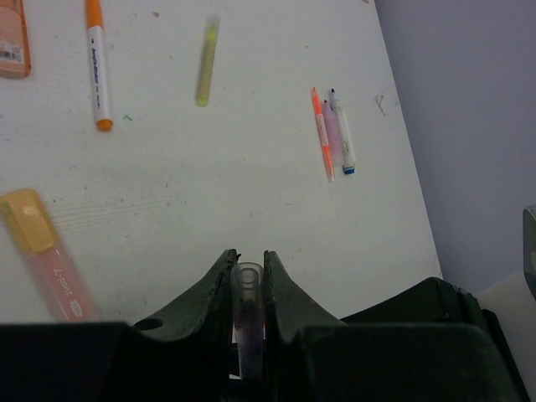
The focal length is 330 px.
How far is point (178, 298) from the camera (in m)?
0.092
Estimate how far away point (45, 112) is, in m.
0.251
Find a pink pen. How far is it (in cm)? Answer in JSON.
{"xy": [64, 291], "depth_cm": 22.7}
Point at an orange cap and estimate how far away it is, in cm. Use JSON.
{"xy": [94, 14], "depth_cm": 28.5}
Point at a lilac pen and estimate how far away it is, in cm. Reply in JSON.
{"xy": [330, 117], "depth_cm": 49.0}
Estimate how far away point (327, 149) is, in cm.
47.6
